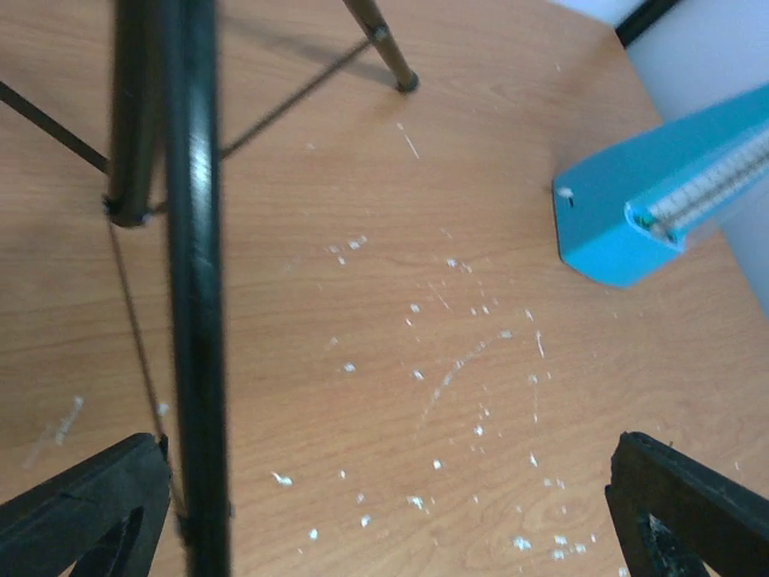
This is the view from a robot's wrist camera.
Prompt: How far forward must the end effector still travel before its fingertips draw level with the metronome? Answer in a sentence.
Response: The metronome lies ahead of the gripper tips, along the gripper axis, by 11.9 inches.

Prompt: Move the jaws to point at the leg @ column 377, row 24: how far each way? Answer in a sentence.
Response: Centering the claw on the leg @ column 377, row 24 means moving it 0.2 inches to the left and 3.8 inches up.

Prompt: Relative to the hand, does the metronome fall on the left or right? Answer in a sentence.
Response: To line up with the metronome, the gripper must shift right.

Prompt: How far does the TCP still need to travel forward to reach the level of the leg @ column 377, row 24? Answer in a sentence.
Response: Along where the gripper points, the separation between its tips and the leg @ column 377, row 24 is 8.3 inches.

